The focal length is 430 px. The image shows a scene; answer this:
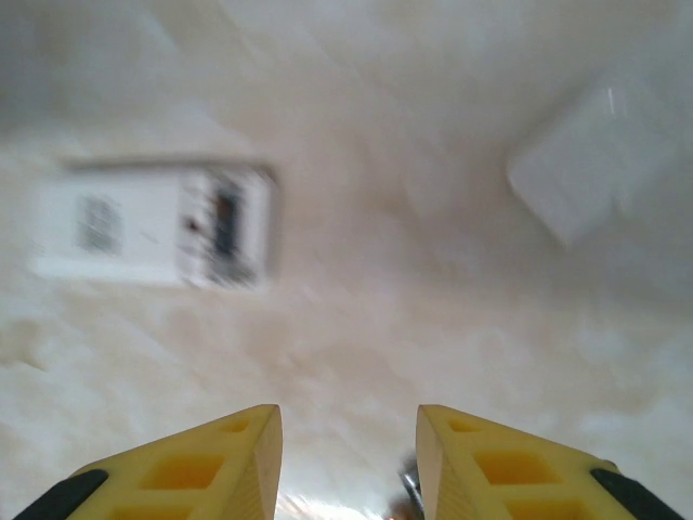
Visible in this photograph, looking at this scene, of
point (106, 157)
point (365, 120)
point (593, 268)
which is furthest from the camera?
point (106, 157)

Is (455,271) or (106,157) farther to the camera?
(106,157)

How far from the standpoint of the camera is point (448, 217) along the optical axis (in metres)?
0.177

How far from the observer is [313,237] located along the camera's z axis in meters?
0.191

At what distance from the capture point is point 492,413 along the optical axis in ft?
0.553

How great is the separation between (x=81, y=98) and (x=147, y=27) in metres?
0.053

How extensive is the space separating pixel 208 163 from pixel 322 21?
0.280 ft

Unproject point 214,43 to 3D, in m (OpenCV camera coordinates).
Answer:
(-0.066, -0.110, 0.210)

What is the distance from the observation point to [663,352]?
0.155 meters

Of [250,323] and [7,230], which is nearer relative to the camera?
[250,323]

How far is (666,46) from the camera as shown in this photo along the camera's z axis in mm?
160

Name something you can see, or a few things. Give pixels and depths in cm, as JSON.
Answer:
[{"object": "remote", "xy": [157, 225], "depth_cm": 19.2}]

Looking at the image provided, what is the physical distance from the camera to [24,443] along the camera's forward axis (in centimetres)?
22.5

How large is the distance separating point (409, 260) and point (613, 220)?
0.079m

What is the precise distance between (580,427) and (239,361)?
14.4 centimetres

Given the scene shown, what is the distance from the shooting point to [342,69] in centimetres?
19.3

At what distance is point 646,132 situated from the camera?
16.0 cm

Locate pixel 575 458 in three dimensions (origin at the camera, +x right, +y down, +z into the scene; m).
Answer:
(0.036, 0.031, 0.067)
